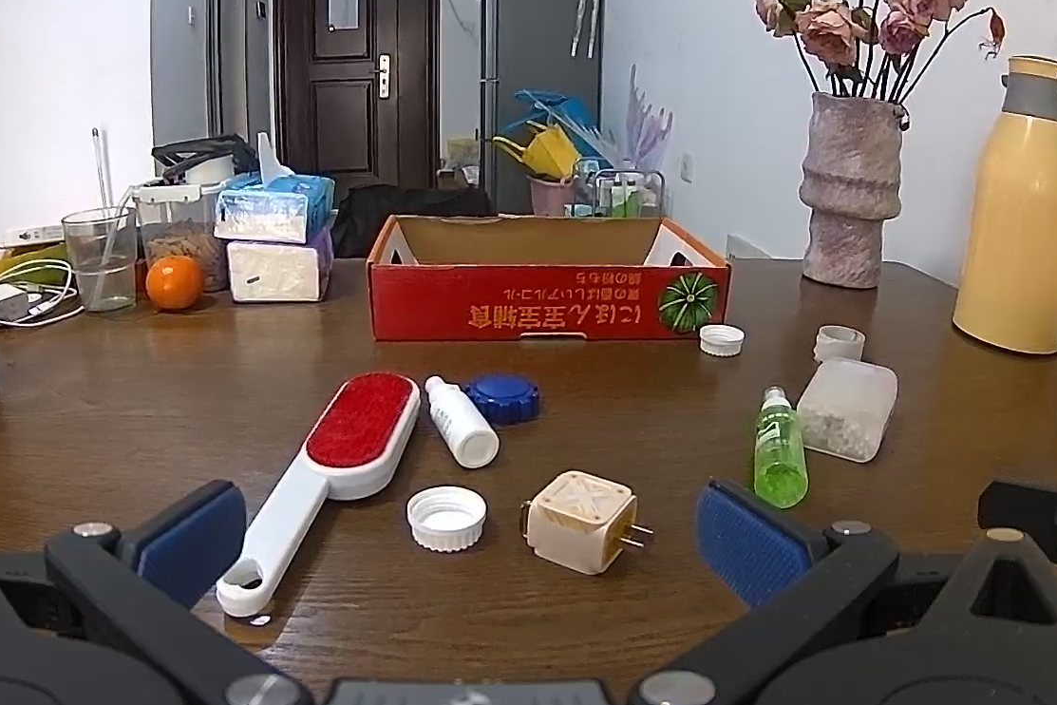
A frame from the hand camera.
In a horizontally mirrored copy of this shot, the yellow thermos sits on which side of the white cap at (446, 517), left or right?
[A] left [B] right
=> [A]
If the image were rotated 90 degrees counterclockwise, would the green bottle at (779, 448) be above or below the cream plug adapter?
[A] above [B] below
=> [A]
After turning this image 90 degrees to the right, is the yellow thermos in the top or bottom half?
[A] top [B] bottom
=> [B]
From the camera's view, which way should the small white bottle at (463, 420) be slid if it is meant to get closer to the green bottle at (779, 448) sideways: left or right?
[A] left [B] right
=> [B]
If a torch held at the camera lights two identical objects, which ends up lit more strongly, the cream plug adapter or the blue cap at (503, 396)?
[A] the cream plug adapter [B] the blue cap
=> [A]
